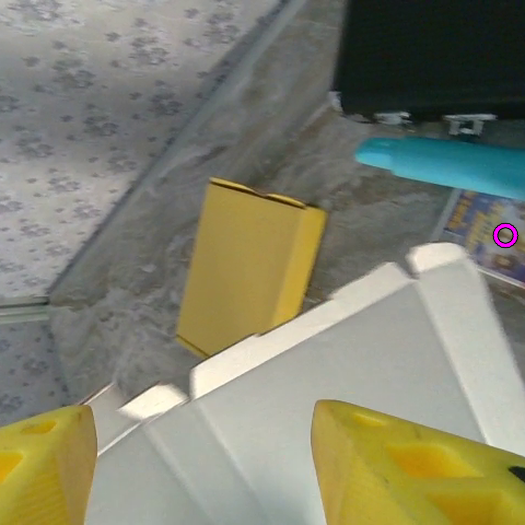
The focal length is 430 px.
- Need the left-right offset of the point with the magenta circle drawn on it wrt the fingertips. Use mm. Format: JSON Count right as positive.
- {"right_mm": 221}
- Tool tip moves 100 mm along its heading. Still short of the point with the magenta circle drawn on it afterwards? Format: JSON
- {"estimate": true}
